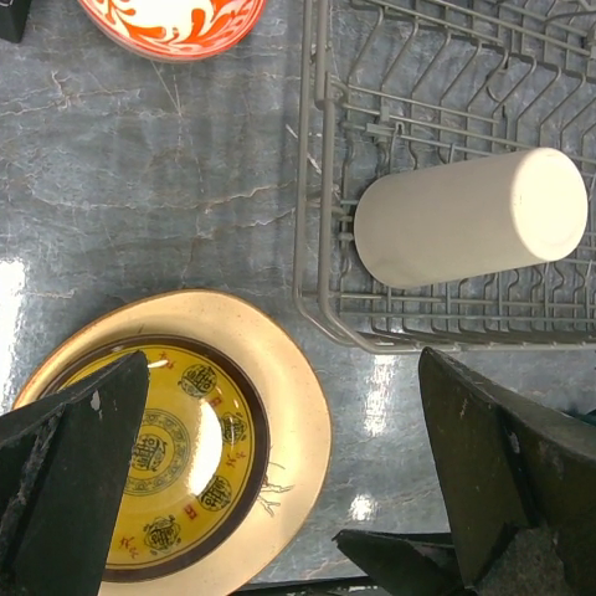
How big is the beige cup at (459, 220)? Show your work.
Physical span ≈ 14.6 cm
Opposite edges: (355, 240), (586, 197)
Span in pixels = √((586 - 355)² + (240 - 197)²) = 235 px
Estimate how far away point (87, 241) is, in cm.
30.0
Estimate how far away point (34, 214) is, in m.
0.287
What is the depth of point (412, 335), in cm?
37.6
